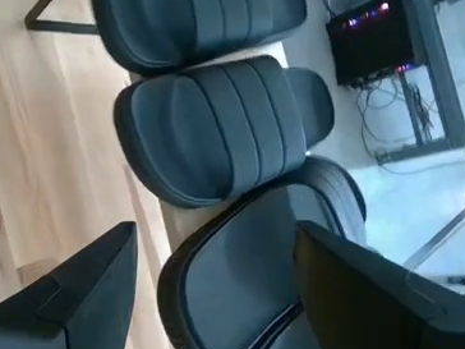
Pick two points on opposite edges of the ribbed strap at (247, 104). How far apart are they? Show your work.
True size ≈ 8.7 cm
Opposite edges: (235, 63), (270, 179)
Size in pixels = √((270 − 235)² + (179 − 63)²) = 121 px
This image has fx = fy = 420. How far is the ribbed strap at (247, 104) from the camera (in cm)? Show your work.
Distance from the camera = focal length × true size / size in pixels = 420 × 8.7 / 121 = 30.2 cm
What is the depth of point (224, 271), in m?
0.26
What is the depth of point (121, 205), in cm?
43.4
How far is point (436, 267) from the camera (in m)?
3.29
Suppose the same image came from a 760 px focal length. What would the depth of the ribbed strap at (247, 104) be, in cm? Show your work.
Distance from the camera = focal length × true size / size in pixels = 760 × 8.7 / 121 = 54.6 cm
